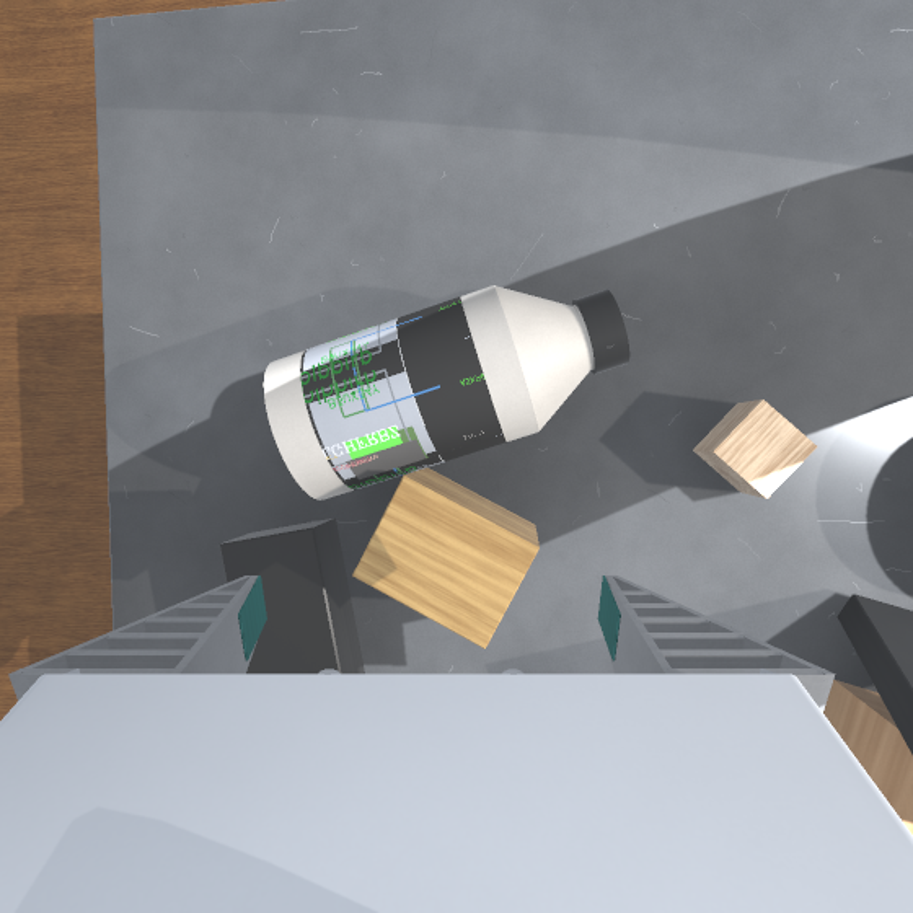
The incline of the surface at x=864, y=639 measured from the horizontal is 90 degrees.
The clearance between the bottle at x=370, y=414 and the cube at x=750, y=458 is 5 cm.
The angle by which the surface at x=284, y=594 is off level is 0 degrees.
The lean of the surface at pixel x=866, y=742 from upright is 0 degrees.
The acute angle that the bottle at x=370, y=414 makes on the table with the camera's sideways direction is 18 degrees.
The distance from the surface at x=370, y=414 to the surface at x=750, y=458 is 15 cm.
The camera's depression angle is 84 degrees.
